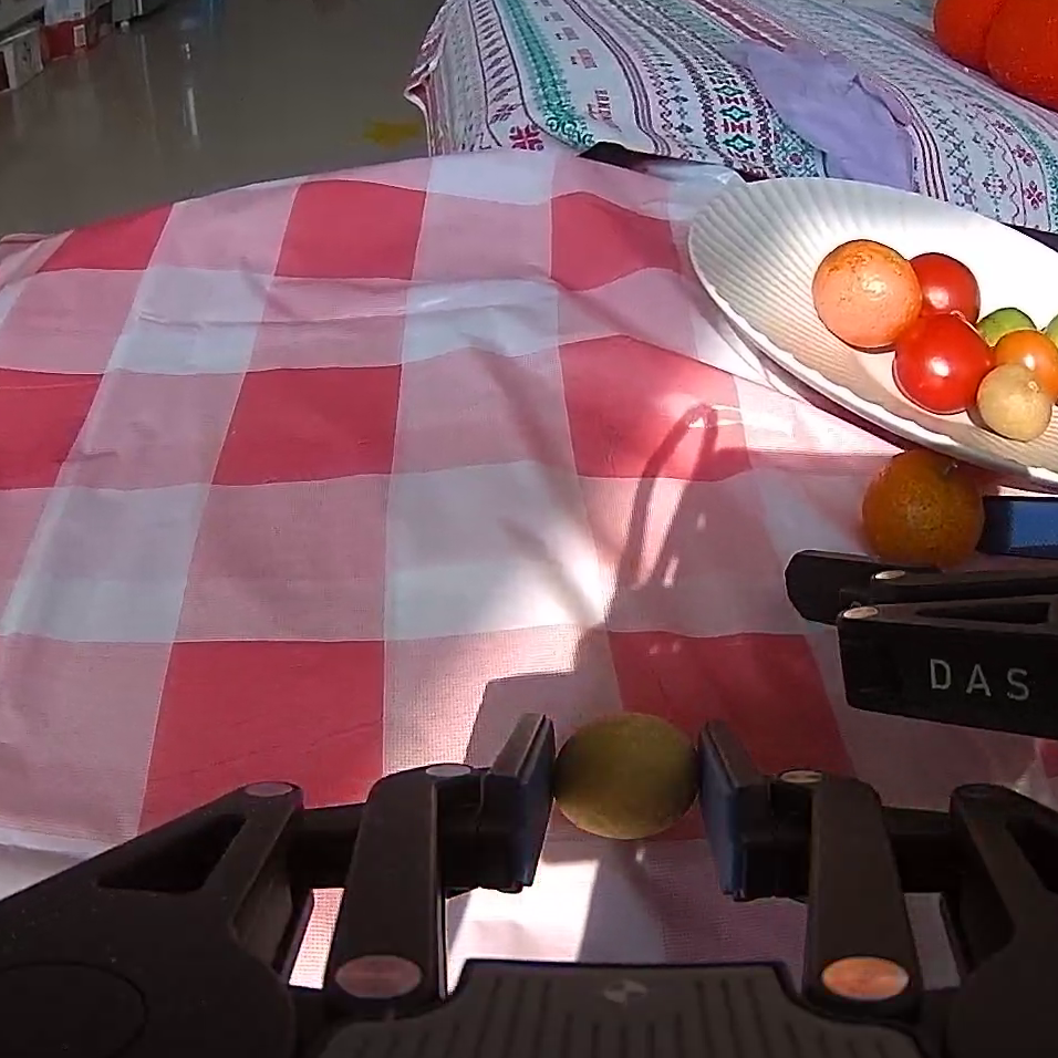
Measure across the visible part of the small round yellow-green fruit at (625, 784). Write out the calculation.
Physical span ~ 2.4 cm
Endpoints: (622, 839), (630, 711)
Span in pixels = sqrt((630 - 622)**2 + (839 - 711)**2) = 128 px
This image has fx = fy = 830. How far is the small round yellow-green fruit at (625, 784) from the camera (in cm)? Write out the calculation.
Depth = focal length * physical span / span in pixels = 830 * 2.4 / 128 = 15.6 cm
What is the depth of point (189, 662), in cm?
17.9
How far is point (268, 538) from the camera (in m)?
0.209
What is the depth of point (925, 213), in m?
0.350
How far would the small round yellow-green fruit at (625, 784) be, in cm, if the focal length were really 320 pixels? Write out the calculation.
Depth = focal length * physical span / span in pixels = 320 * 2.4 / 128 = 6.0 cm
